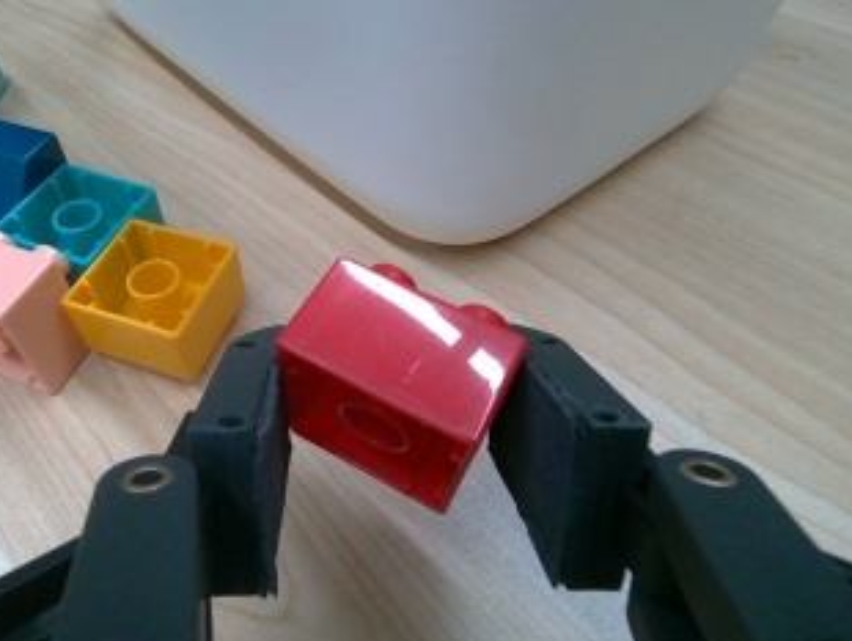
Operator: I'd like to know the width of the red brick near x=399, y=378. Answer in cm. Just the number.
Robot: 3.1
Operator: how far between the red brick near x=399, y=378 and the orange brick near x=155, y=295
Answer in cm. Just the number.
Robot: 8.2
Operator: Which object has the greater depth, the orange brick near x=155, y=295 or the red brick near x=399, y=378?
Robot: orange brick
